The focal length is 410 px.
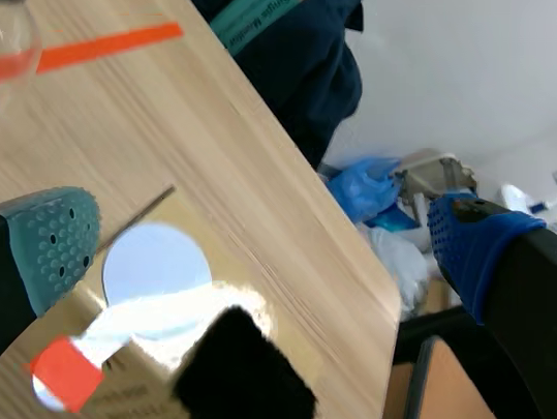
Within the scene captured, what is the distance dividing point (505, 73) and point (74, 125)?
169.0cm

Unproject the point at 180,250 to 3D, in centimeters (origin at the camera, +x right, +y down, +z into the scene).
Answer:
(-6.2, 2.6, 26.1)

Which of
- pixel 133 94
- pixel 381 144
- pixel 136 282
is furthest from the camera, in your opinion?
pixel 381 144

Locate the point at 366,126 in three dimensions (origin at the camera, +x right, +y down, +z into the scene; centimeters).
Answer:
(39.3, -36.9, 177.5)

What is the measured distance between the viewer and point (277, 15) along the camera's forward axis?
605mm

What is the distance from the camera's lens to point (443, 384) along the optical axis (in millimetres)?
681

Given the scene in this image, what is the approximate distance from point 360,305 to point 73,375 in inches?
17.48

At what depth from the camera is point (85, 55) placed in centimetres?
39.6

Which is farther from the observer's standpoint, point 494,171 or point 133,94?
point 494,171

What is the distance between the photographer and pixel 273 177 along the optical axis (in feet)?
1.78

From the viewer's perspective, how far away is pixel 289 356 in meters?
0.29

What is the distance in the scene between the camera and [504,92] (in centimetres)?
167.2

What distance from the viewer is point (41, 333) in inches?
9.84

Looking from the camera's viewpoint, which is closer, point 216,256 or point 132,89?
point 216,256

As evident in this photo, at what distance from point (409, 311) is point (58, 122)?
2.14m

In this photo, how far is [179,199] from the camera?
277 mm

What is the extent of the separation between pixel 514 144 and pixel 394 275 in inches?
39.15

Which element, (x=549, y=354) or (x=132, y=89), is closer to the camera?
(x=549, y=354)

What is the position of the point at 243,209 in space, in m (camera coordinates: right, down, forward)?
(-0.040, 0.000, 0.476)

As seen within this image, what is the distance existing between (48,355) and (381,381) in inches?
18.29

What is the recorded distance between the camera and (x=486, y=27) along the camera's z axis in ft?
4.26

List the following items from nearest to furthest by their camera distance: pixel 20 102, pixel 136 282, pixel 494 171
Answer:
pixel 136 282
pixel 20 102
pixel 494 171

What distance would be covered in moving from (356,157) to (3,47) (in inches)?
73.91
